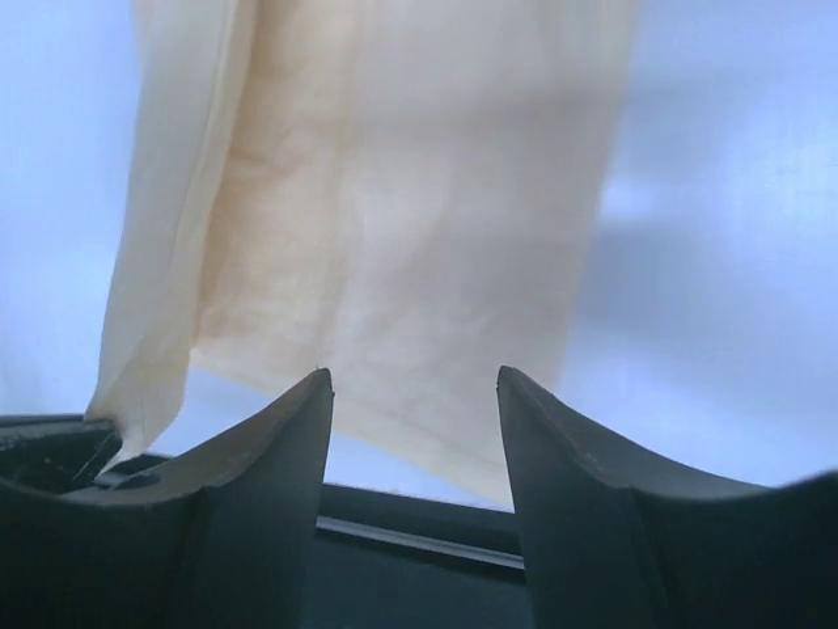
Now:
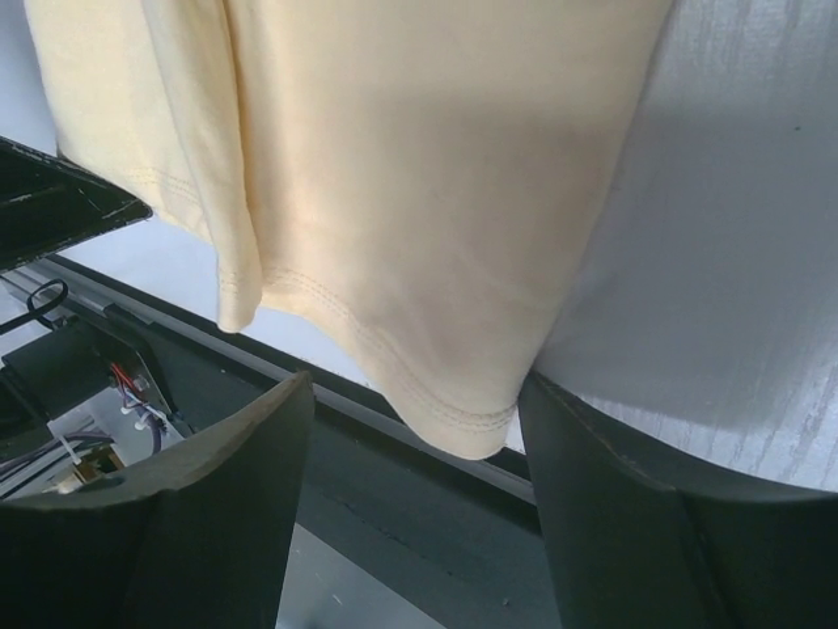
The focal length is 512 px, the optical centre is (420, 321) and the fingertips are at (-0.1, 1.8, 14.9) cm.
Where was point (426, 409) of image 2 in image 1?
[474, 471]
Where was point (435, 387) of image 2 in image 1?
[479, 451]
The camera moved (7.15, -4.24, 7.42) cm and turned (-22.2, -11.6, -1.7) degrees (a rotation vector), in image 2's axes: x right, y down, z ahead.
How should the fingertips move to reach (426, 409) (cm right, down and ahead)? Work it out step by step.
Same point in image 1: (474, 471)
Lens distortion: small
Corrected for the turn = (474, 471) rotated by (22.2, 11.6, 1.7) degrees = (578, 273)
Disparity in x = 578 − 426 = 152 px
Pixels from centre = 578 − 420 = 158 px
Depth = (focal length × move right − pixels from centre × move ahead) / disparity = (512 × 7.15 − 158 × 7.42) / 152 = (3660.8 − 1172.36) / 152 = 2488.44 / 152 = 16.4 cm
Right of the camera = (x − centre x) × depth / focal length = (426 − 420) × 16.4 / 512 = 0.2 cm
Down from the camera = (y − centre y) × depth / focal length = (409 − 321) × 16.4 / 512 = 2.8 cm
Offset = (right, down, depth) − fingertips = (0.2, 2.8, 16.4) − (-0.1, 1.8, 14.9) = (0.3, 1.0, 1.5) cm
Between the fingers? no
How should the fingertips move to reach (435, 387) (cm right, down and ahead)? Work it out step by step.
Same point in image 1: (479, 451)
Lens distortion: small
Corrected for the turn = (479, 451) rotated by (22.2, 11.6, 1.7) degrees = (586, 253)
Disparity in x = 586 − 435 = 151 px
Pixels from centre = 586 − 420 = 166 px
Depth = (focal length × move right − pixels from centre × move ahead) / disparity = (512 × 7.15 − 166 × 7.42) / 151 = (3660.8 − 1231.72) / 151 = 2429.08 / 151 = 16.1 cm
Right of the camera = (x − centre x) × depth / focal length = (435 − 420) × 16.1 / 512 = 0.5 cm
Down from the camera = (y − centre y) × depth / focal length = (387 − 321) × 16.1 / 512 = 2.1 cm
Offset = (right, down, depth) − fingertips = (0.5, 2.1, 16.1) − (-0.1, 1.8, 14.9) = (0.6, 0.3, 1.2) cm
Between the fingers? maybe
